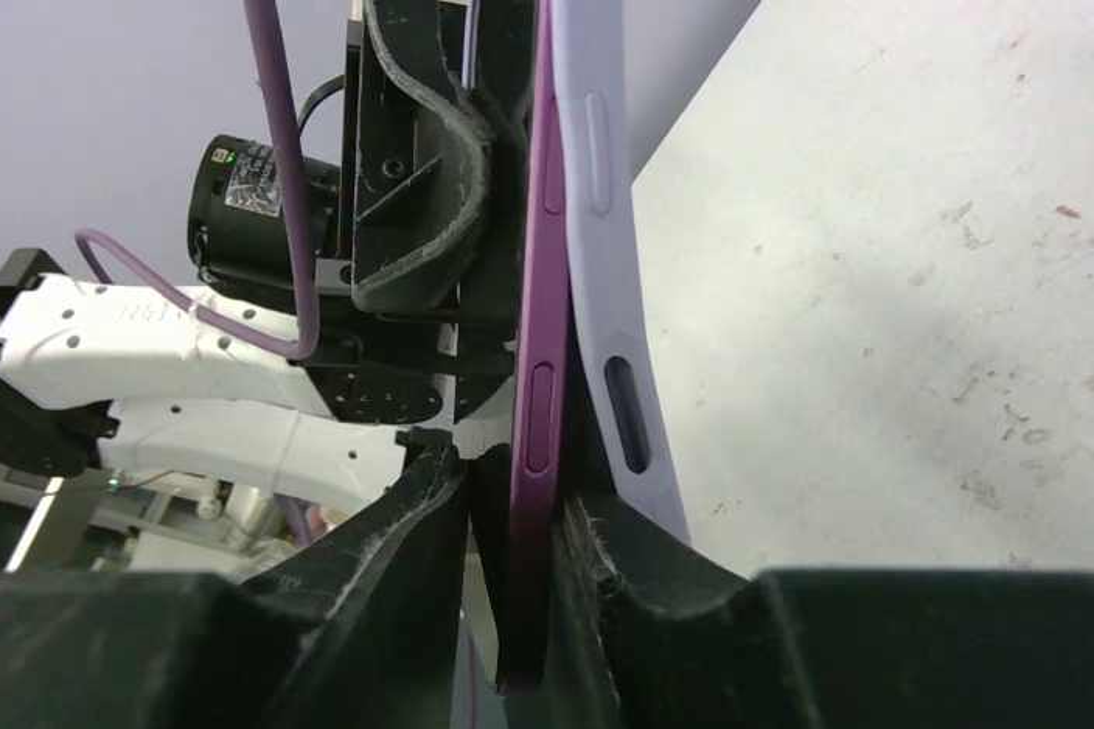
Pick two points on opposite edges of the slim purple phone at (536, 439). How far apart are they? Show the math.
Physical span ≈ 9.1 cm
Endpoints: (521, 690), (556, 108)
Apparent span = √((556 - 521)² + (690 - 108)²) = 583 px
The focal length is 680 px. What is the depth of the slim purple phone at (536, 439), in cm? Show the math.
Depth = focal length × physical span / apparent span = 680 × 9.1 / 583 = 10.6 cm
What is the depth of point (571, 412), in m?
0.109
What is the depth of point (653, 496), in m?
0.110
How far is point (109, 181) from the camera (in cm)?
63.1
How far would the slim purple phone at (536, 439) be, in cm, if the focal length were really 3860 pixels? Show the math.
Depth = focal length × physical span / apparent span = 3860 × 9.1 / 583 = 60.3 cm
